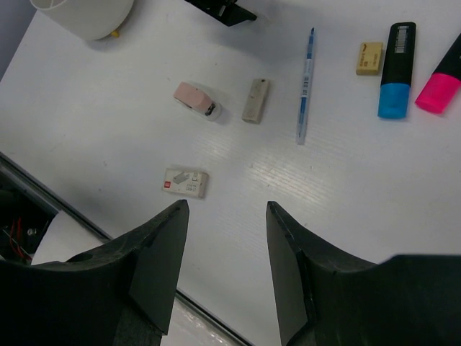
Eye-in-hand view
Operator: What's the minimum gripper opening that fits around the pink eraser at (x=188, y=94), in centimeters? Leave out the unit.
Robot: 2.4
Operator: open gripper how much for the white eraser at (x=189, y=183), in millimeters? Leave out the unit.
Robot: 30
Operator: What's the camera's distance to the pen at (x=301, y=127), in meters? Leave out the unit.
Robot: 0.319
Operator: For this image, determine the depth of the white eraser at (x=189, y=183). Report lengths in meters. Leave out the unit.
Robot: 0.346
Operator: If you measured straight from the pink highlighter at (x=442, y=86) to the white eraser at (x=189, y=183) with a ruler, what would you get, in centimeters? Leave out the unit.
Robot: 28.1
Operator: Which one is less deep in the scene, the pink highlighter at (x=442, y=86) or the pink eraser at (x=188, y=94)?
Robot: pink highlighter
